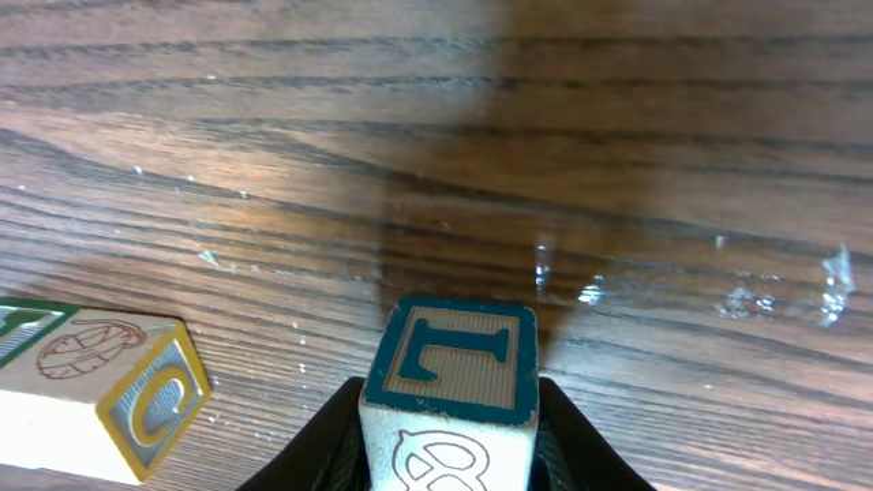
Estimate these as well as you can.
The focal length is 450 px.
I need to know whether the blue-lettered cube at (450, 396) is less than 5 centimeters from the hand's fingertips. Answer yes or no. Yes
